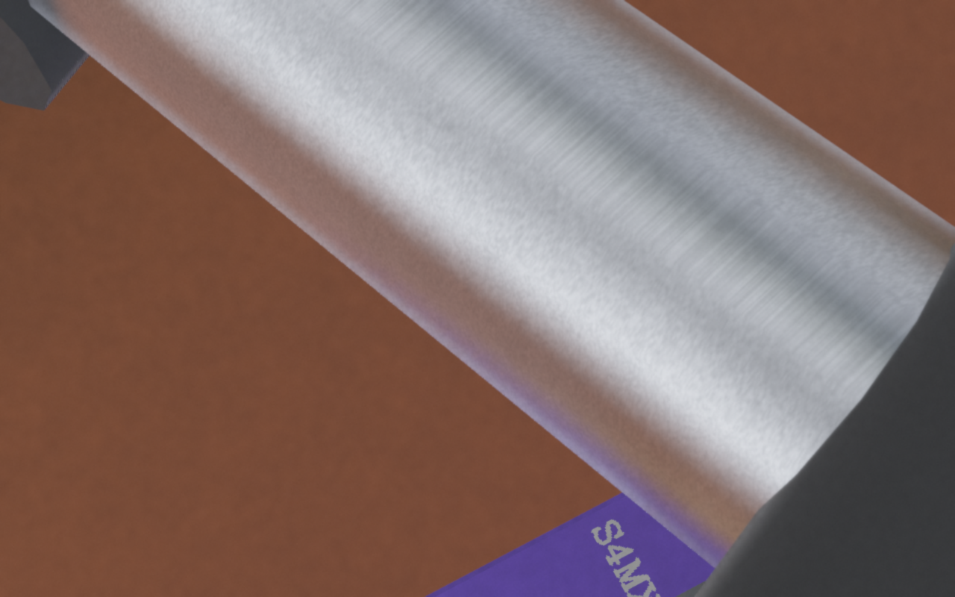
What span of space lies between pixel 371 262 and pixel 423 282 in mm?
23

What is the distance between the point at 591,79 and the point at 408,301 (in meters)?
0.066

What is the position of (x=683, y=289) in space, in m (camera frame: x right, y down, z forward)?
(0.040, -0.002, 0.701)

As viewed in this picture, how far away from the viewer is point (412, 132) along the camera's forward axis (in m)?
0.754

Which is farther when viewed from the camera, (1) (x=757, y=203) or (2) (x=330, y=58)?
(2) (x=330, y=58)

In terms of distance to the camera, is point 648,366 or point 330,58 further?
point 330,58

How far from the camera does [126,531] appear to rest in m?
2.005

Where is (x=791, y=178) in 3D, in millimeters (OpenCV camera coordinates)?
(62, -24, 714)

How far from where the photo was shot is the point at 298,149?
0.781m

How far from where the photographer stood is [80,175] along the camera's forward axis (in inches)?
81.41

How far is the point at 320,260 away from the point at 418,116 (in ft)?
4.271

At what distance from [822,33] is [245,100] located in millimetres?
1332

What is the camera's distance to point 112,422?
2024mm

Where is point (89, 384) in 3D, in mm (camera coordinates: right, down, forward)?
(-219, 49, 2030)

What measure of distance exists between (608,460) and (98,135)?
1.378 m

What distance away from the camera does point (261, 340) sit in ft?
6.689

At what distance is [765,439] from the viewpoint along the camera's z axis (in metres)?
0.681

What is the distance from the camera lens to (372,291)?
204.8cm

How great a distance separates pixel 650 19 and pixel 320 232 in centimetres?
8.6

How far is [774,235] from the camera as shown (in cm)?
70.0
